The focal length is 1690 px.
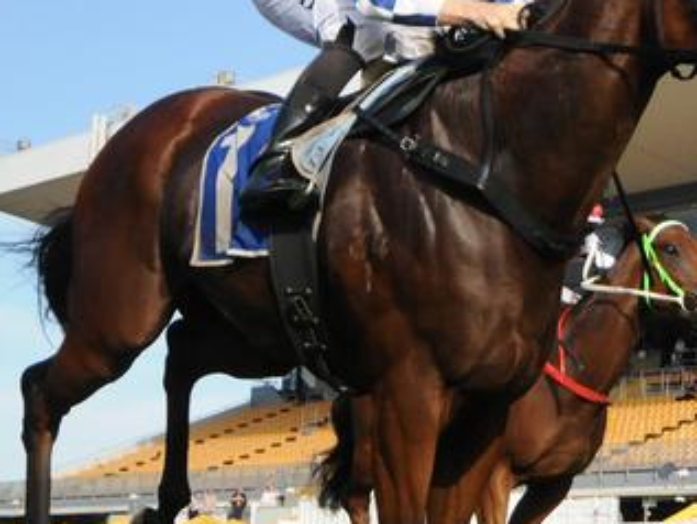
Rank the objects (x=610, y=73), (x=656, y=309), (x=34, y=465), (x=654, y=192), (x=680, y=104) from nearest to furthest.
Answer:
(x=610, y=73), (x=34, y=465), (x=656, y=309), (x=680, y=104), (x=654, y=192)

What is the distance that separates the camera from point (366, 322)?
5140 millimetres

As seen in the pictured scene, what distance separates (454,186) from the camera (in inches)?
201

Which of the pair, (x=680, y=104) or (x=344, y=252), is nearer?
(x=344, y=252)

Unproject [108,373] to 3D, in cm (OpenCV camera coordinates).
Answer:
(-89, 41, 632)

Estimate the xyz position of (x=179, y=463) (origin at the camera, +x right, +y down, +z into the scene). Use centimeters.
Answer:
(-66, 78, 666)

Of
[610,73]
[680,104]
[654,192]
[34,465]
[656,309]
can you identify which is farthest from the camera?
[654,192]

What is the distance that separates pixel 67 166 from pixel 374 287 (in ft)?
136

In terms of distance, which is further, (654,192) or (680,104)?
(654,192)

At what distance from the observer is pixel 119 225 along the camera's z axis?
638 cm

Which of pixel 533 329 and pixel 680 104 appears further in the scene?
pixel 680 104

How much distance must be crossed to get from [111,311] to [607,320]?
172 inches

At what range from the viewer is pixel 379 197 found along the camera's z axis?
5.25 m

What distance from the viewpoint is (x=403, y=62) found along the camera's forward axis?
18.6ft

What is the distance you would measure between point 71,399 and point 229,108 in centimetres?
126

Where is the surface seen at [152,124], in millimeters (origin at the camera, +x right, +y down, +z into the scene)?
(-763, -536, 6597)

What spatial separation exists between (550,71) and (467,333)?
2.80 feet

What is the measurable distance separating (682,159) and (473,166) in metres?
35.5

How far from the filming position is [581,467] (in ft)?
31.1

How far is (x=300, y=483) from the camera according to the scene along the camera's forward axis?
35111 millimetres

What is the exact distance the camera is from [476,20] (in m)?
5.10

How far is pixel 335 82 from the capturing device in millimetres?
5653

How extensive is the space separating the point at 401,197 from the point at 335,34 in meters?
1.06
